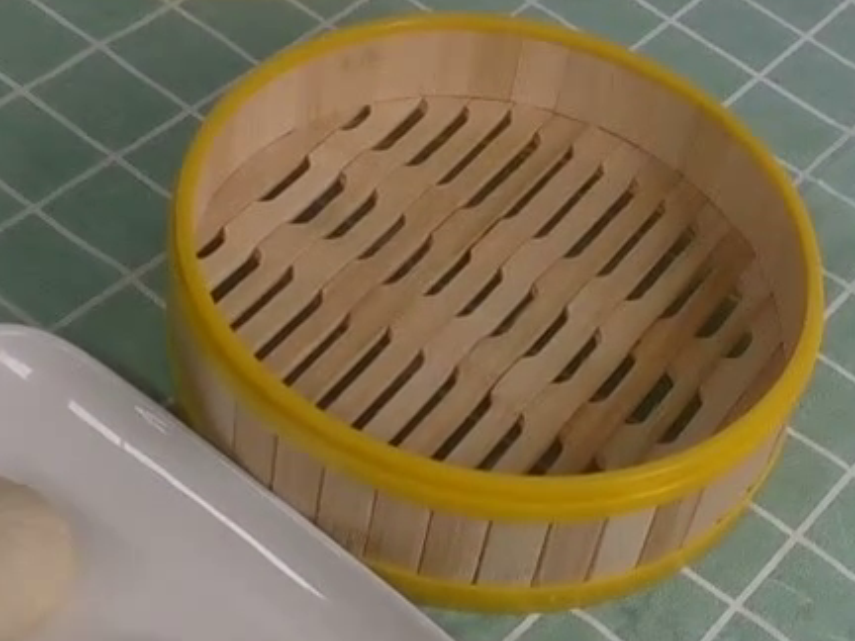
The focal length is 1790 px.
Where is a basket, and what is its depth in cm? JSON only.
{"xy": [499, 260], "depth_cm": 65.6}
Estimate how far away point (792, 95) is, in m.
0.790
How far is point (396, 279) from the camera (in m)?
0.640
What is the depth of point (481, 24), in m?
0.678
